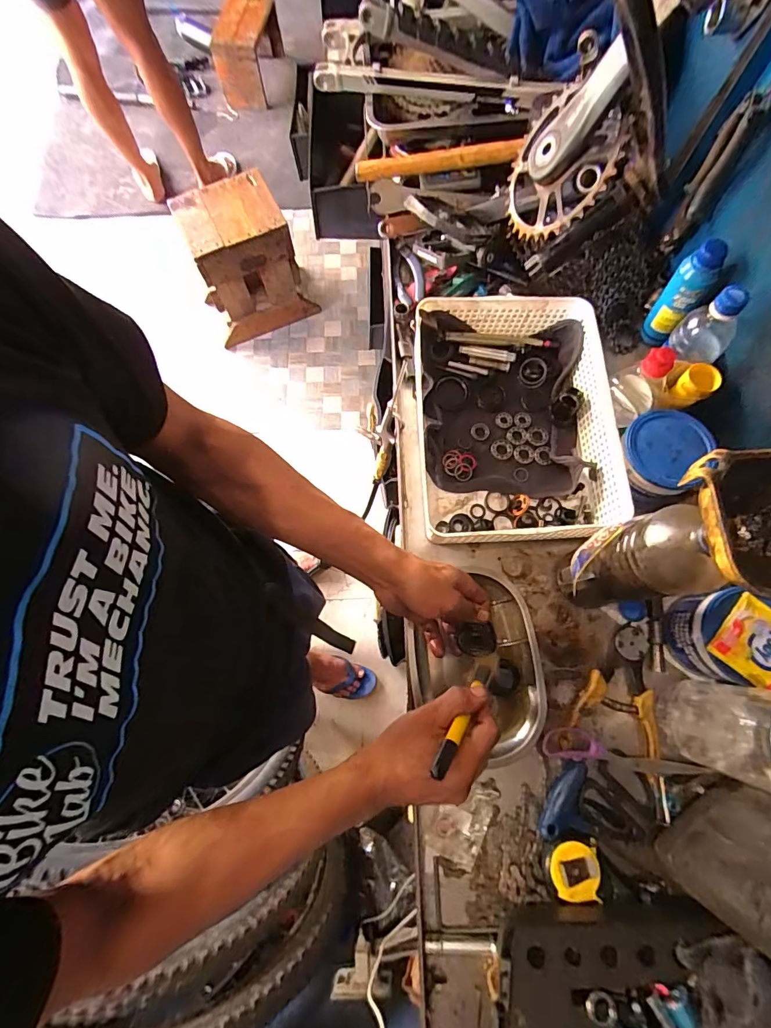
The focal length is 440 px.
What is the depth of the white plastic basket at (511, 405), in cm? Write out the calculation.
Opposite edges: (523, 297), (523, 541)
True size ≈ 33.0 cm
Apparent size = 541 - 297 = 244 px
Depth = focal length * true size / apparent size = 440 * 33.0 / 244 = 59.5 cm
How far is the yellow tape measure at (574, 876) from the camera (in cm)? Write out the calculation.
Opposite edges: (574, 840), (574, 904)
True size ≈ 7.0 cm
Apparent size = 904 - 840 = 64 px
Depth = focal length * true size / apparent size = 440 * 7.0 / 64 = 48.1 cm
